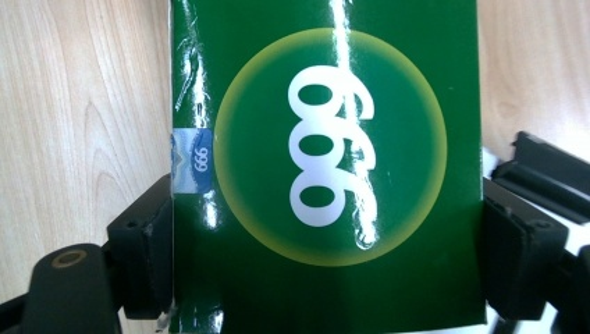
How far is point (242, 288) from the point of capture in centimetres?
7.5

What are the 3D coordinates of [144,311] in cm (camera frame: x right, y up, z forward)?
(-3.5, -3.3, 6.9)

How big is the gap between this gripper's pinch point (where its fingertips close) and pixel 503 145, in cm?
17.4

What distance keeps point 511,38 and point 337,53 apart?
0.210 meters

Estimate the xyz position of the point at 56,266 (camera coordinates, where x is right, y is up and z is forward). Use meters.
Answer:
(-0.048, -0.020, 0.060)

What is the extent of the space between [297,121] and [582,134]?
0.252m

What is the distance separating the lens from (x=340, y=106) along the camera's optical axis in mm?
75

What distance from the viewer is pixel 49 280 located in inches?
2.22

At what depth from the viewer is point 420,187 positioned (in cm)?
7.6

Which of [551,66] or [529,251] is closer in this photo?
[529,251]

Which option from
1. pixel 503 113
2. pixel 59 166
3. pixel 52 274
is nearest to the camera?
pixel 52 274

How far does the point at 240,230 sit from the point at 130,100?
0.538 ft

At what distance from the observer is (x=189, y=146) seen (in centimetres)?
7.5

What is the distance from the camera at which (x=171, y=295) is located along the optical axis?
0.076m

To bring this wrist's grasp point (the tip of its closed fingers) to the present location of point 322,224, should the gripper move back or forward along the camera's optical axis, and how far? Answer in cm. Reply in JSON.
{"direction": "back", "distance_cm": 3.7}

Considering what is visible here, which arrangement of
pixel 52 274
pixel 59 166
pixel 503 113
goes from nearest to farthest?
pixel 52 274, pixel 59 166, pixel 503 113

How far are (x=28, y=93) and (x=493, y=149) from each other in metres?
0.314

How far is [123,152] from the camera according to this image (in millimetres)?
196

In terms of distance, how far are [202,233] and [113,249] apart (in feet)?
0.063

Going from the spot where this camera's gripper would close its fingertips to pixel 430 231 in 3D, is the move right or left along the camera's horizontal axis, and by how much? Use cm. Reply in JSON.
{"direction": "right", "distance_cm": 2.6}

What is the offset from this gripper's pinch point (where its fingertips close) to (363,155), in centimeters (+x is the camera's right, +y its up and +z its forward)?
(0.8, 0.9, -3.7)

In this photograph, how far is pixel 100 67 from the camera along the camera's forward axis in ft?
0.640

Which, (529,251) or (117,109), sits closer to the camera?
(529,251)

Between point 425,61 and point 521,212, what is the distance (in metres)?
0.043

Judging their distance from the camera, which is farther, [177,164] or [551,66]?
[551,66]

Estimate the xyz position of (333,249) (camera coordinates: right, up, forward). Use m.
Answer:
(0.010, -0.021, 0.075)

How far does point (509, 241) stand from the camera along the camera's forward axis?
0.225 ft
